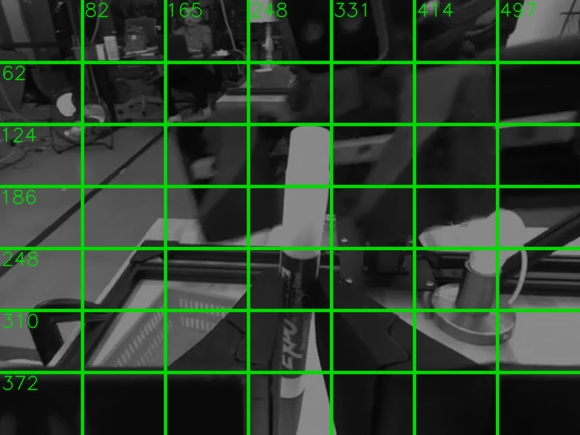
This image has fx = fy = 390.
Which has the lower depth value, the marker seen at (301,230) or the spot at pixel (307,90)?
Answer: marker seen at (301,230)
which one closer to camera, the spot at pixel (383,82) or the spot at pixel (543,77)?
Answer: spot at pixel (543,77)
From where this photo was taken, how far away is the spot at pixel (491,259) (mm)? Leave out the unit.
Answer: 445
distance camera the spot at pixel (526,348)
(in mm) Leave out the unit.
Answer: 461
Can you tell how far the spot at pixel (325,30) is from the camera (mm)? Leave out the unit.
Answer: 178
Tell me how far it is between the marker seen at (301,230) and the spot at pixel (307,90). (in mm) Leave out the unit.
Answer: 116
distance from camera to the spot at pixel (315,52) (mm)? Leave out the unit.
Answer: 184
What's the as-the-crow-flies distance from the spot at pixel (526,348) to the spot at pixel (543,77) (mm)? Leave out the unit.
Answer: 410
